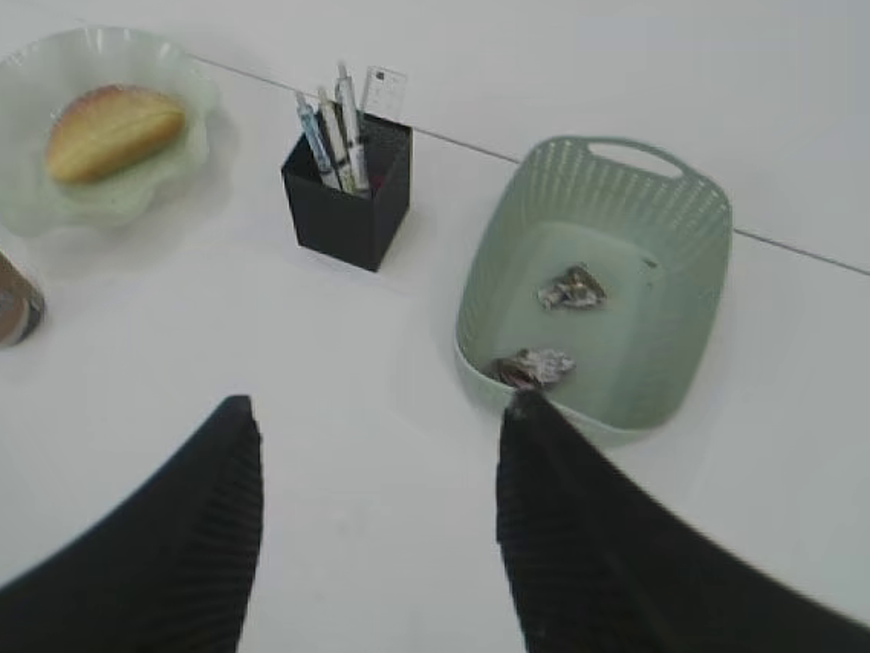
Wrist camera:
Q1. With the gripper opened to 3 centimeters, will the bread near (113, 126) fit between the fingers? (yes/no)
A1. No

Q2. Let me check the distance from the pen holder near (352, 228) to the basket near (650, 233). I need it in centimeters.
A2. 23.5 centimeters

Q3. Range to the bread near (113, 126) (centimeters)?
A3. 61.3 centimeters

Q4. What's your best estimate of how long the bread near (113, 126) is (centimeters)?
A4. 11.3 centimeters

